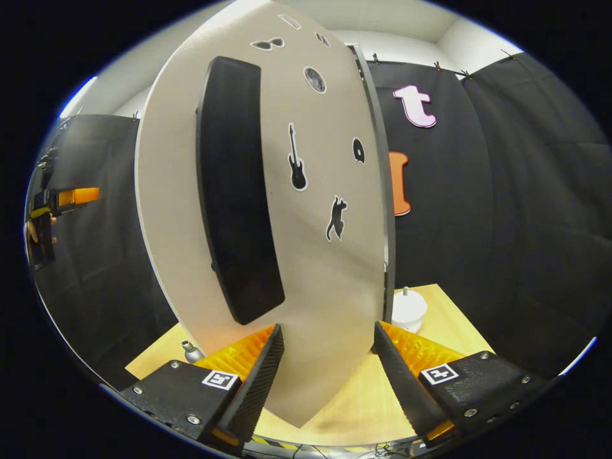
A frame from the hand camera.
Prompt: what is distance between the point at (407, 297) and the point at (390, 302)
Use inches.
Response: 5.8

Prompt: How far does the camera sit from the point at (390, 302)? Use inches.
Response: 15.6

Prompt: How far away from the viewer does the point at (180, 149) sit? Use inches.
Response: 3.7

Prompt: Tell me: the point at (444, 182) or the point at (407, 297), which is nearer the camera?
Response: point at (407, 297)

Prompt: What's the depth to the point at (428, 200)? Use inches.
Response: 27.6

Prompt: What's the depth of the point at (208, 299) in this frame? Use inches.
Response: 4.4

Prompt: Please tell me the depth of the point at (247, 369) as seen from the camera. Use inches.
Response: 3.3

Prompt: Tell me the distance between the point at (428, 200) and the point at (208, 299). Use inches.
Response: 32.4

